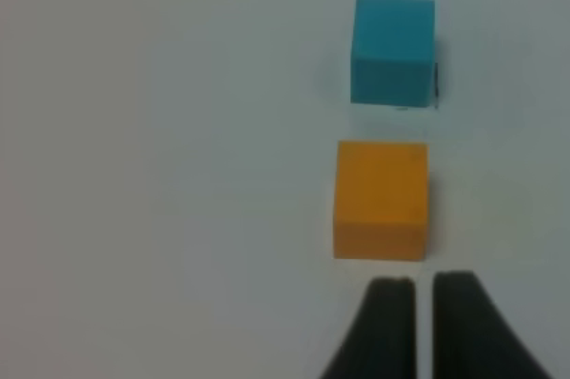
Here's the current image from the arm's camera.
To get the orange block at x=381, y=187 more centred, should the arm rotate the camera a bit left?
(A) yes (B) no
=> B
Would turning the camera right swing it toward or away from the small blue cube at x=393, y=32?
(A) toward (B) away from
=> A
